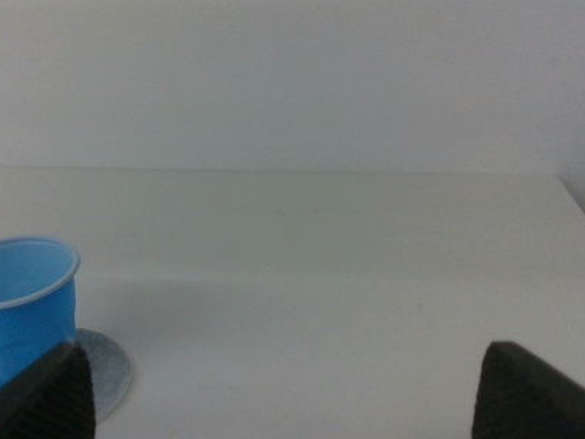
From this vantage point, how far off is point (104,365), in metres?
Approximately 0.376 meters.
Point (498,133) is how far from the camera, in metres?
Approximately 0.628 meters.
Figure out whether point (20,246) or point (23,39) is nearer the camera.
Point (20,246).
Give me the range from the camera to point (502,132). Give it in metres.
Approximately 0.627 meters.
